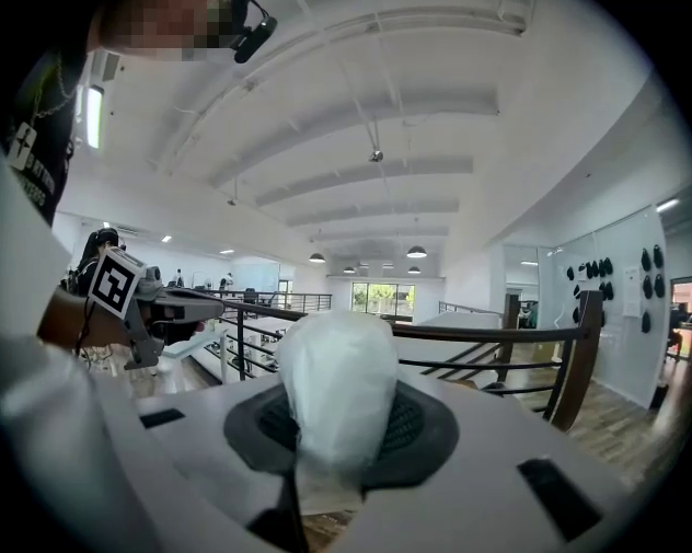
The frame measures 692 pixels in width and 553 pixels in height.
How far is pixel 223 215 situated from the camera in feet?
13.030

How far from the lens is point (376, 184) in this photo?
3533 mm

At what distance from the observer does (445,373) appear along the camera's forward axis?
6.310ft

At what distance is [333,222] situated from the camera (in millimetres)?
5374

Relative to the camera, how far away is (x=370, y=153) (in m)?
2.656

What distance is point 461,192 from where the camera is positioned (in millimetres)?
3303

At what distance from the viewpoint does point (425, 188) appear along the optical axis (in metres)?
3.475

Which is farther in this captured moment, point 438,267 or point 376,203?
point 438,267

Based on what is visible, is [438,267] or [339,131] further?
[438,267]

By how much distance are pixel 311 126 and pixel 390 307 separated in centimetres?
689.2

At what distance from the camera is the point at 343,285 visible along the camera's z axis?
7567mm

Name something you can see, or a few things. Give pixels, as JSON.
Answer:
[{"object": "pack", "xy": [335, 389]}]

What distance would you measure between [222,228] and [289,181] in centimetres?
240.7

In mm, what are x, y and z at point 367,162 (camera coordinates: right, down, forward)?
(419, -2270, 2910)

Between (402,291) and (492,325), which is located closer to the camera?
(492,325)

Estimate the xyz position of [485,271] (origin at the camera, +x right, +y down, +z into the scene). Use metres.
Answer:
(2.799, -0.119, 2.737)

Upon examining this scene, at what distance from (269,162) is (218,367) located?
11.960ft

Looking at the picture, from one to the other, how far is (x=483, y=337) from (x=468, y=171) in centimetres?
334.7
